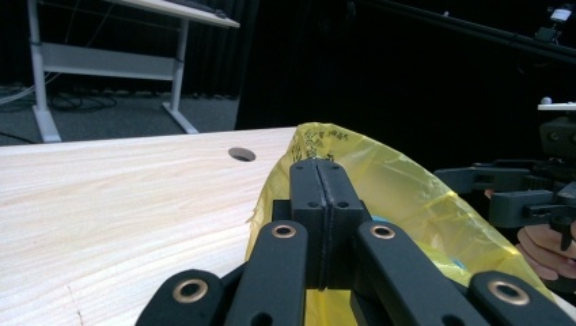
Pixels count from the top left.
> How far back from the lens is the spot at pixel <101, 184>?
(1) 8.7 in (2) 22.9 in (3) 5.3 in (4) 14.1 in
(4) 14.1 in
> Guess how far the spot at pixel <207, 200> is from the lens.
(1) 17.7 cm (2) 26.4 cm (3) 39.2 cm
(3) 39.2 cm
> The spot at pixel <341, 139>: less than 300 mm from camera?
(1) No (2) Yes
(2) Yes
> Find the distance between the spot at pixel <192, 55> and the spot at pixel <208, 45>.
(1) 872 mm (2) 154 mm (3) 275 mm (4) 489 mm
(2) 154 mm
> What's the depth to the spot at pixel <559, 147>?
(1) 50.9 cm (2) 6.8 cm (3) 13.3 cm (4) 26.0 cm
(4) 26.0 cm
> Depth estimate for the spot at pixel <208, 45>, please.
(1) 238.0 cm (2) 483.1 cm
(1) 238.0 cm
